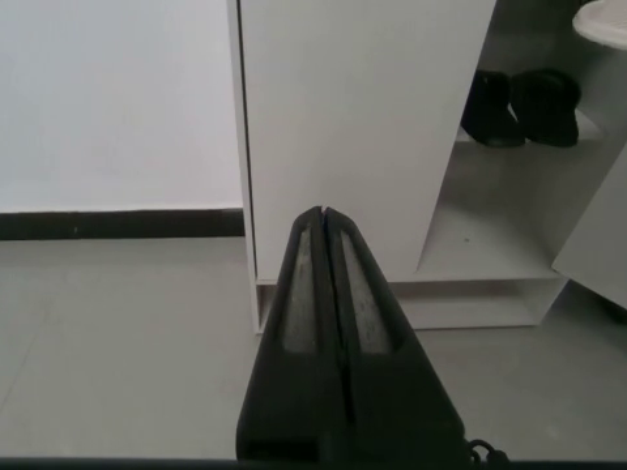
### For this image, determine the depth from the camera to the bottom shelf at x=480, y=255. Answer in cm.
73.2 cm

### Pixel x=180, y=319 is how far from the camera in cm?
76.8 cm

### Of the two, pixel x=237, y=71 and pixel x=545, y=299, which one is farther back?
pixel x=545, y=299

